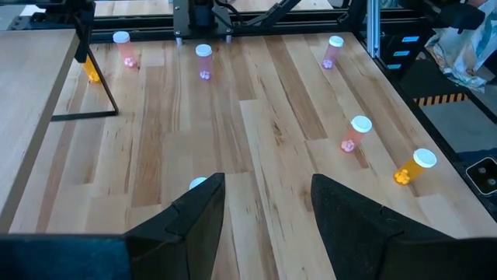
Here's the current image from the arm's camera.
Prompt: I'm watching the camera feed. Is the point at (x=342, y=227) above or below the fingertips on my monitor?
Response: below

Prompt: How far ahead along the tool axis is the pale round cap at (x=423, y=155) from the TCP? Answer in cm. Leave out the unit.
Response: 20.9

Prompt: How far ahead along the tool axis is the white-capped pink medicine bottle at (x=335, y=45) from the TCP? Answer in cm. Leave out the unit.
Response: 41.7

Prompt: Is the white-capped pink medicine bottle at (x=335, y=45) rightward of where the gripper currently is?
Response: yes

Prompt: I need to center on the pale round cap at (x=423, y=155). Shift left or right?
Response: right

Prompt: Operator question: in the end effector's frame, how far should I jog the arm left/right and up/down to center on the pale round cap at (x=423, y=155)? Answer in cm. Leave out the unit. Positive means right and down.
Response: (21.9, 7.4)

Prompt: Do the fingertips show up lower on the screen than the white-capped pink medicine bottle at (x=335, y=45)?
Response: yes

